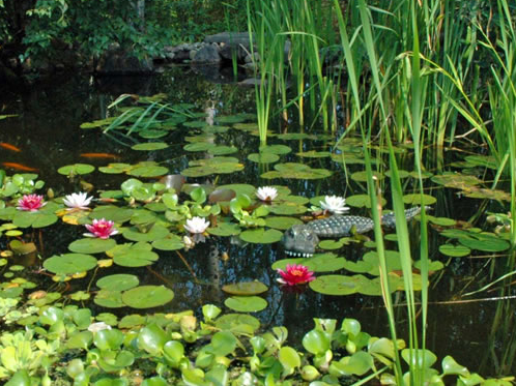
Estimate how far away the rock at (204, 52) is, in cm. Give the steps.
Edges: (190, 56), (221, 56)
True span ≈ 40.8 cm
Span in pixels = 221 − 190 = 31 px
Focal length ≈ 680 px
Depth = focal length × true span / span in pixels = 680 × 40.8 / 31 = 895.0 cm
